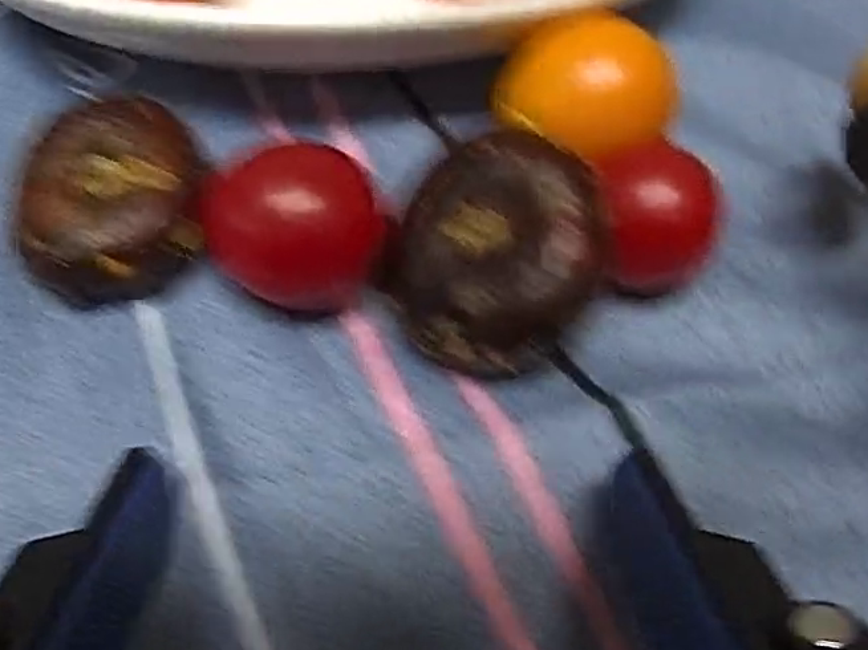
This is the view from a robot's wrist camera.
> If the gripper fingers can only open to 0.02 meters, is the loose fruit @ column 293, row 224 narrow enough to fit between them? Answer yes or no.
no
> Would moving the loose fruit @ column 293, row 224 left or right bring it to the horizontal centre of the image?
right
